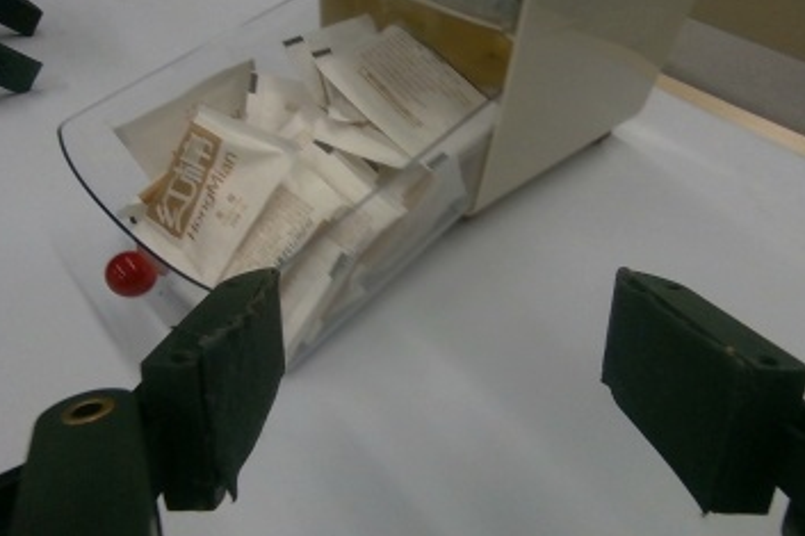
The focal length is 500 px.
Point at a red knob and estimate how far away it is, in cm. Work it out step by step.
Location: (128, 272)
Edges: (131, 252), (131, 295)
Size in the image = 295 - 252 = 43 px
True size ≈ 1.6 cm
Depth = focal length * true size / size in the image = 500 * 1.6 / 43 = 18.6 cm
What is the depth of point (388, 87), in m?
0.200
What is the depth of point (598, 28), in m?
0.207
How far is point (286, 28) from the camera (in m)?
0.240
